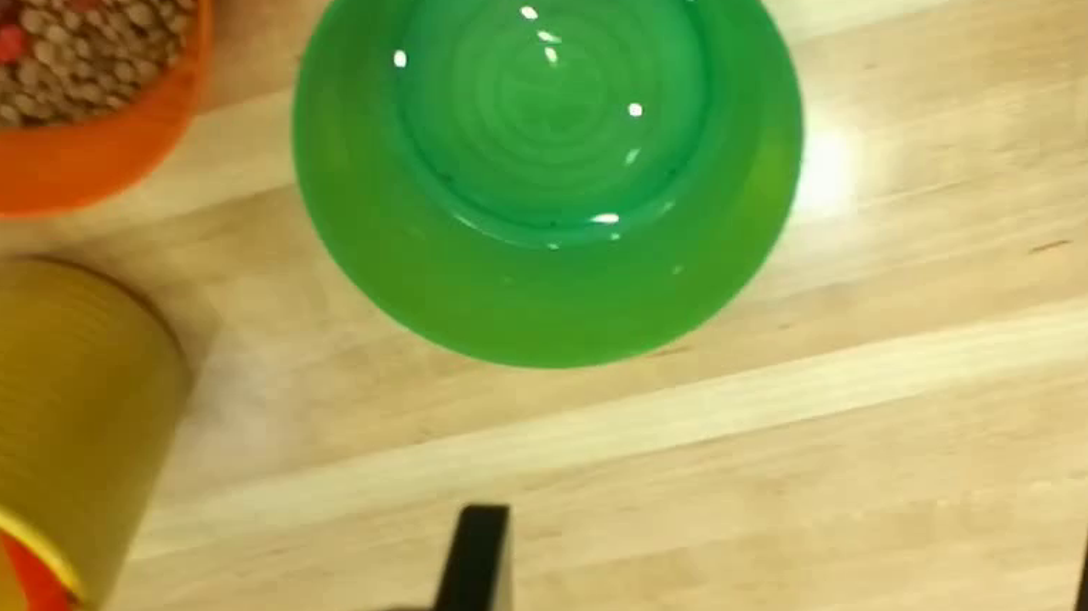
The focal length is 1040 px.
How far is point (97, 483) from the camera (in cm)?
28.7
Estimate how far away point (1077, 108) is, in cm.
28.8
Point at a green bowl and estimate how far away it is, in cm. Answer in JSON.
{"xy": [546, 125], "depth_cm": 29.1}
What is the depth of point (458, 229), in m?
0.30
